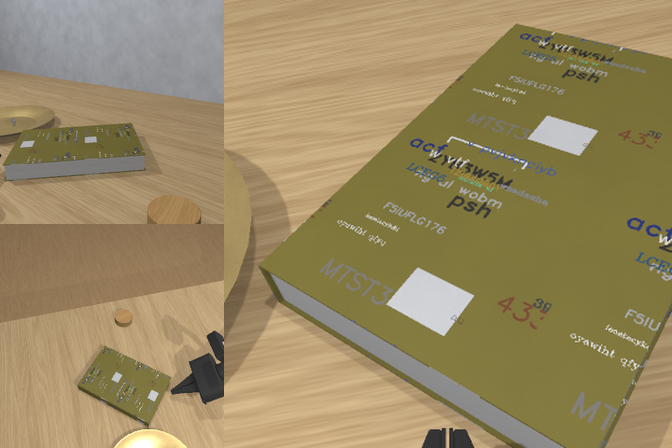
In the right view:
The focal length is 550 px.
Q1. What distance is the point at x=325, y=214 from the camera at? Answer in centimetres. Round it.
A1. 25

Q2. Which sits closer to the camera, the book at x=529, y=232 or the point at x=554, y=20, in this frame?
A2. book at x=529, y=232

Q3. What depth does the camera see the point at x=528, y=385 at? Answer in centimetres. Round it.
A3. 18

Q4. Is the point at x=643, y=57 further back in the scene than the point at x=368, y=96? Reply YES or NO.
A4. NO

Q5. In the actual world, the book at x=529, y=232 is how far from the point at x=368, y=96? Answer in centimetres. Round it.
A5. 17

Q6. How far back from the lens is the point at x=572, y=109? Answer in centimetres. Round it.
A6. 28

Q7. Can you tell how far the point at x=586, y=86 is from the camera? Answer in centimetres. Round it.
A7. 29

